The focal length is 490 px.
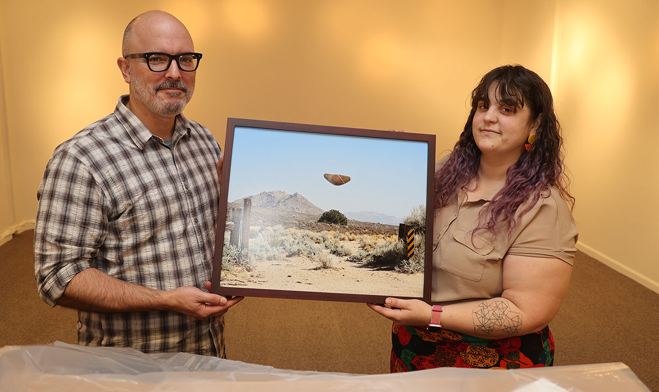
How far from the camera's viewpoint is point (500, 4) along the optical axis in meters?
5.59

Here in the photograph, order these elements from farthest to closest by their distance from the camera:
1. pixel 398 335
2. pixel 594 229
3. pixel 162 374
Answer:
1. pixel 594 229
2. pixel 398 335
3. pixel 162 374

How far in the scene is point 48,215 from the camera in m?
1.25

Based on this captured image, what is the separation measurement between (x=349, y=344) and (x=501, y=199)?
6.31 ft

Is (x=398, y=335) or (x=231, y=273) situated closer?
(x=231, y=273)

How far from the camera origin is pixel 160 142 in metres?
1.44

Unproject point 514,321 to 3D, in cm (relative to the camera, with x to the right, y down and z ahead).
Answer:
(47, 32, 125)

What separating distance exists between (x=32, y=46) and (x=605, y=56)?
538 centimetres

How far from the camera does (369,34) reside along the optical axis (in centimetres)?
539

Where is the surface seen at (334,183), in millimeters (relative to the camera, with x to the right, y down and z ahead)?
(14, -35, 1363)

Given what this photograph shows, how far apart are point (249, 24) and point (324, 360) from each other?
3718mm

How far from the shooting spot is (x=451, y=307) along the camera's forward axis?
1.32 metres

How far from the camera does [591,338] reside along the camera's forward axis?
3072mm

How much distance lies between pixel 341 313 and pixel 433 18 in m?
3.64

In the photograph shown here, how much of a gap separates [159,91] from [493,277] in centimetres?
107

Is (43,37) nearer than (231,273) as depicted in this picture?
No

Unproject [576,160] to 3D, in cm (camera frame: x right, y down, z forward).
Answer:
(246, -35, 487)

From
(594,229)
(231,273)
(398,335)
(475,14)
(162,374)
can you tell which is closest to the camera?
(162,374)

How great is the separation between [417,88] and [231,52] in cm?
211

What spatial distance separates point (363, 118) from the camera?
5.51 metres

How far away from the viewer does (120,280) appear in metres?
1.34

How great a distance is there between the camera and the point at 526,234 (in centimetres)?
128

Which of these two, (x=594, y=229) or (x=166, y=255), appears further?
(x=594, y=229)
